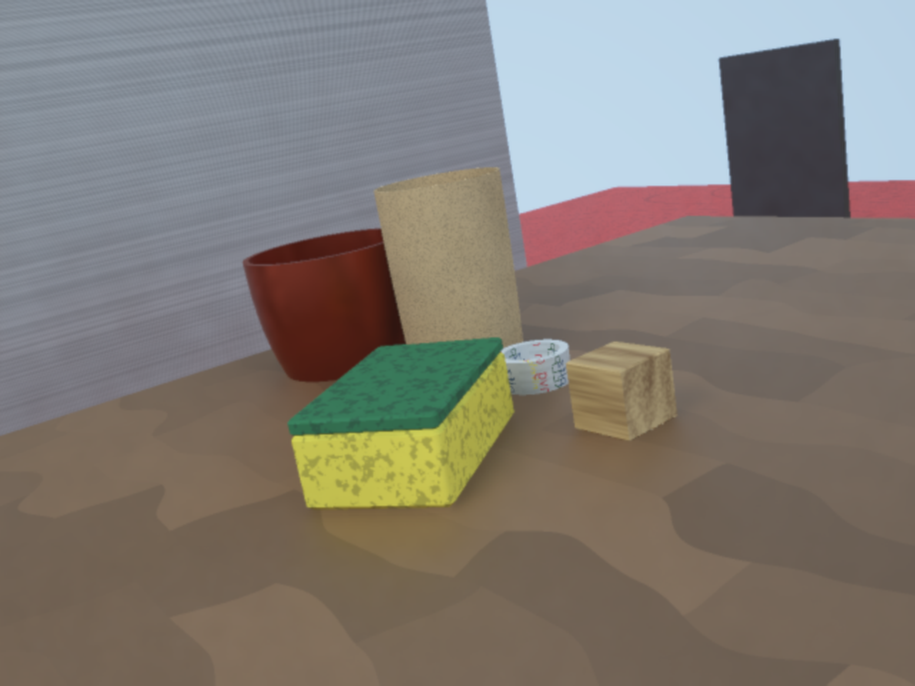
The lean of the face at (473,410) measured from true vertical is 0°.
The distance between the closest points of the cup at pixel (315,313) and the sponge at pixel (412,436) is 8 cm.
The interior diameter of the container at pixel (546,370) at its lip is 3 cm.
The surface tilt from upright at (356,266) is 1°.
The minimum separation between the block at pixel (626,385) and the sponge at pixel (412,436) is 3 cm.
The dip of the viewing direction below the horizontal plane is 15°.
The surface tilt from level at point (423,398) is 0°.
